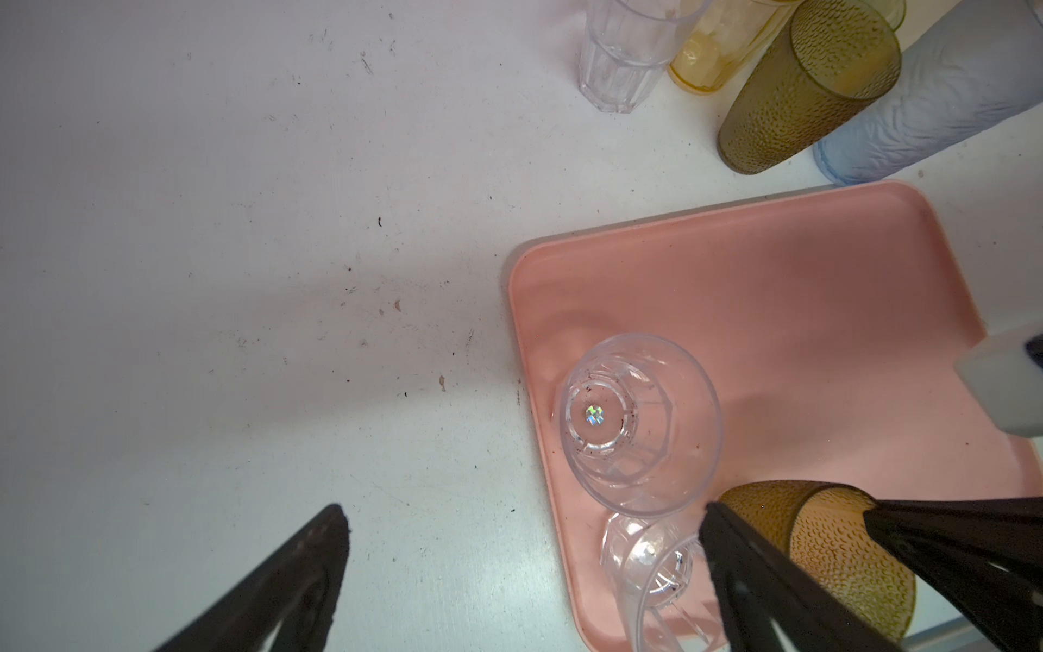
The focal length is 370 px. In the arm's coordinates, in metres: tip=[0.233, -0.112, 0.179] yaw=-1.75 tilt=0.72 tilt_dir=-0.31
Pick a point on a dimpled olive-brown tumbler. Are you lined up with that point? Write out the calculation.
Dimpled olive-brown tumbler: at (831, 64)
Spot straight below the gripper: (496, 459)
Gap right in the image ≈ 0.220 m
Gap up in the image ≈ 0.246 m
Image right, in the arm's axes = (cos(yaw), sin(yaw)) = (cos(-1.75), sin(-1.75)) = (-0.178, -0.984)
Image up, in the arm's axes = (-sin(yaw), cos(yaw)) = (0.984, -0.178)
Move = gap right · image right + gap up · image up = 0.220 · (-0.178, -0.984) + 0.246 · (0.984, -0.178) = (0.203, -0.260) m
Goal = tip + move = (0.233, -0.112) + (0.203, -0.260) = (0.436, -0.372) m
Length of the move = √(0.203² + (-0.260)²) = 0.330 m
Lined up (within 0.02 m)? 0.330 ≥ 0.02, so no
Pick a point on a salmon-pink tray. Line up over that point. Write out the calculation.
Salmon-pink tray: at (809, 293)
Spot straight below the gripper: (496, 459)
Gap right in the image ≈ 0.254 m
Gap up in the image ≈ 0.119 m
Image right, in the arm's axes = (cos(yaw), sin(yaw)) = (cos(-1.75), sin(-1.75)) = (-0.178, -0.984)
Image up, in the arm's axes = (-sin(yaw), cos(yaw)) = (0.984, -0.178)
Move = gap right · image right + gap up · image up = 0.254 · (-0.178, -0.984) + 0.119 · (0.984, -0.178) = (0.072, -0.271) m
Goal = tip + move = (0.233, -0.112) + (0.072, -0.271) = (0.305, -0.383) m
Length of the move = √(0.072² + (-0.271)²) = 0.280 m
Lined up already (within 0.02 m)? 0.280 ≥ 0.02, so no
